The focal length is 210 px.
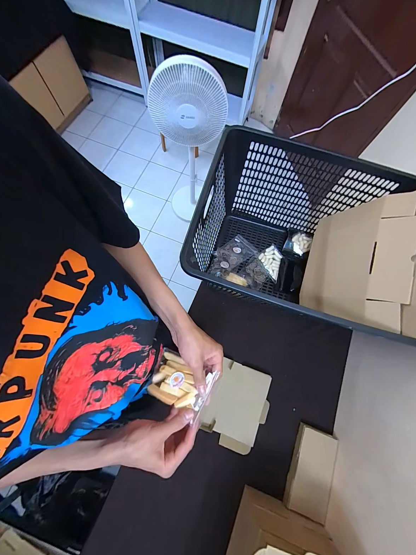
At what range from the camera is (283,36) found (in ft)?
4.696

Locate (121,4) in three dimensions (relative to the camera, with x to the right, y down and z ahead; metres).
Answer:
(-0.677, -2.133, 1.643)

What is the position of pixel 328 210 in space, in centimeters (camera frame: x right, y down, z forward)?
(39.8, -22.2, 69.0)

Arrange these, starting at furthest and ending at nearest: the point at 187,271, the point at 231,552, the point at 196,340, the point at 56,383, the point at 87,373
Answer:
the point at 231,552 → the point at 187,271 → the point at 196,340 → the point at 87,373 → the point at 56,383

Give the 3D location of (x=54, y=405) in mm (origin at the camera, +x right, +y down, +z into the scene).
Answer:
(-179, 149, 244)

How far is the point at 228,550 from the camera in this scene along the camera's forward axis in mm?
536

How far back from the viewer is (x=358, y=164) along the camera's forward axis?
0.543 meters

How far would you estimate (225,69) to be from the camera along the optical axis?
163.7 cm

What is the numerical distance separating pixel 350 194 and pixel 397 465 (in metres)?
0.723

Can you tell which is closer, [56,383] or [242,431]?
[56,383]

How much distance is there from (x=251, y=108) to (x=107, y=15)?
1.304 metres

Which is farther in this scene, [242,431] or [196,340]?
[242,431]

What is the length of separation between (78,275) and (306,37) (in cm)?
216.0

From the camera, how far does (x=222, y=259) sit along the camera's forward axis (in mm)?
734

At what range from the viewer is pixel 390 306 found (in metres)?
0.460

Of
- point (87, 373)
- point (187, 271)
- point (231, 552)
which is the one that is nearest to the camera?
point (87, 373)

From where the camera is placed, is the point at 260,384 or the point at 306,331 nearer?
the point at 260,384

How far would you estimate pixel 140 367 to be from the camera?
0.378 metres

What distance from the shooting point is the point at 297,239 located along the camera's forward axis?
0.765m

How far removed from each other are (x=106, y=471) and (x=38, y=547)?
402mm

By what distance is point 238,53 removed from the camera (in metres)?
1.333

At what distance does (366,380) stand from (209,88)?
3.831 feet

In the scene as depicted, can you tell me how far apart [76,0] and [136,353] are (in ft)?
8.473
